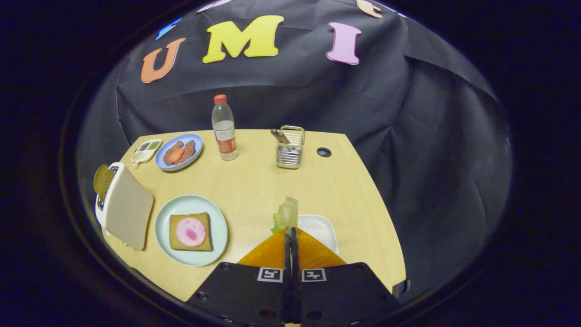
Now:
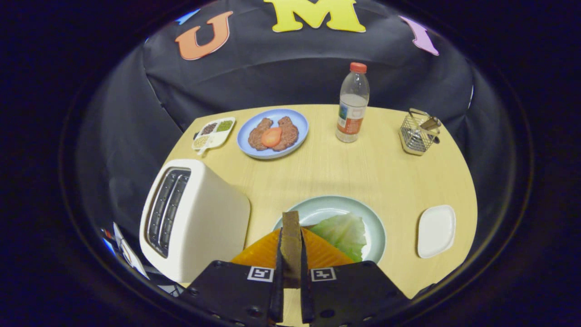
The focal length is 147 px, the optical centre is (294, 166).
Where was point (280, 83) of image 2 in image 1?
[200, 110]
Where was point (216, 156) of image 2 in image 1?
[143, 168]
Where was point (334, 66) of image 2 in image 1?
[243, 93]
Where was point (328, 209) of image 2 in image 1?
[192, 207]
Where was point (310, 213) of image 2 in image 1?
[179, 206]
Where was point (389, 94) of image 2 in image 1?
[296, 114]
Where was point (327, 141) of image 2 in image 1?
[211, 159]
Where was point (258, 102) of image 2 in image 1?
[184, 126]
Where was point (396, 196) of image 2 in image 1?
[253, 203]
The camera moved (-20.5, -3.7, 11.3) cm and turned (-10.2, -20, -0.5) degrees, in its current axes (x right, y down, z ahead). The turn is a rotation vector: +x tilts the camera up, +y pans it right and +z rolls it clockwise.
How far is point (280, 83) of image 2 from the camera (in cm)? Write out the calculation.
In image 1: (200, 110)
Lens distortion: too large to triangulate
Depth ≈ 53.1 cm
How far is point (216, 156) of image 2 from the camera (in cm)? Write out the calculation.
In image 1: (143, 168)
Lens distortion: too large to triangulate
Depth ≈ 39.8 cm
